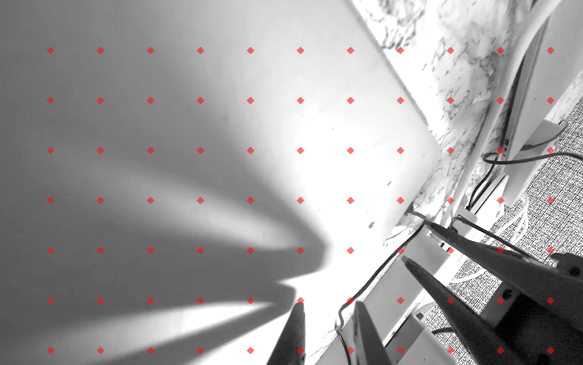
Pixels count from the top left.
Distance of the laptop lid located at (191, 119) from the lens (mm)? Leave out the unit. 44
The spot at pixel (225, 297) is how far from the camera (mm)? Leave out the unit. 74
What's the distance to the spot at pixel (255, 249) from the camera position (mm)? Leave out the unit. 71
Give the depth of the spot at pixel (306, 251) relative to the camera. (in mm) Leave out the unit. 86
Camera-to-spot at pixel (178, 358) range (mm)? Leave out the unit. 75
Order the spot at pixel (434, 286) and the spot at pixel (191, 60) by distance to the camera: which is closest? spot at pixel (191, 60)
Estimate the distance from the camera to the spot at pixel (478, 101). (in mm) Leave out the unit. 142
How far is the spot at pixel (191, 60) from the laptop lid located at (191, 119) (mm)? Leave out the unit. 9
